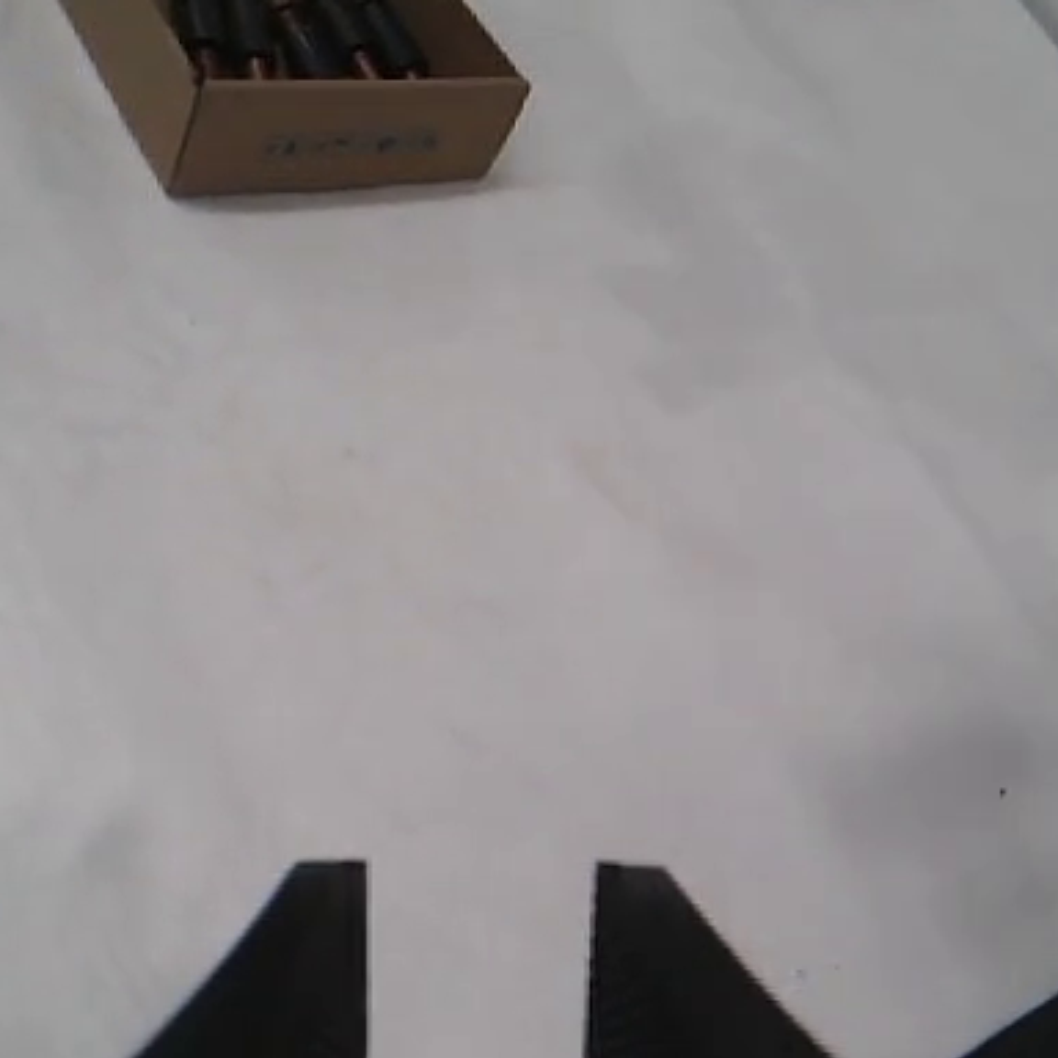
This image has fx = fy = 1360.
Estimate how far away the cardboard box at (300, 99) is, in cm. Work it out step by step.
Real span ≈ 15.4 cm
Edges: (114, 99), (524, 99)
Span in pixels = 524 − 114 = 410 px
Distance = focal length × real span ÷ span in pixels = 1360 × 15.4 ÷ 410 = 51.1 cm
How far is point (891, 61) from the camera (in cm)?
80.2
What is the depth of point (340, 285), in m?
0.52
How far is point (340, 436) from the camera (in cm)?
48.3
